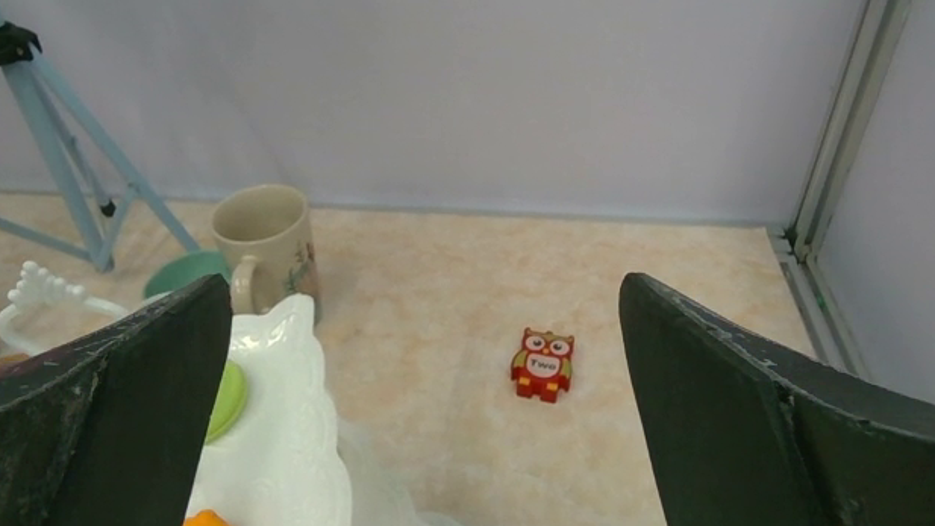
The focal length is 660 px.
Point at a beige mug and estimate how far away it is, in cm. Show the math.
Location: (259, 217)
Edges: (225, 261), (313, 250)
Apparent span = sqrt((313 - 225)^2 + (261 - 250)^2) = 89 px
Physical span ≈ 8.0 cm
Depth = focal length * physical span / apparent span = 660 * 8.0 / 89 = 59.3 cm
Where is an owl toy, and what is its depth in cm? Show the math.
Location: (541, 361)
Edges: (512, 359), (570, 371)
Apparent span = sqrt((570 - 512)^2 + (371 - 359)^2) = 59 px
Physical span ≈ 5.3 cm
Depth = focal length * physical span / apparent span = 660 * 5.3 / 59 = 59.3 cm
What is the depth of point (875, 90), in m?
0.667
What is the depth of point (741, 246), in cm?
75.0
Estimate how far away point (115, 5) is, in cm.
76.6
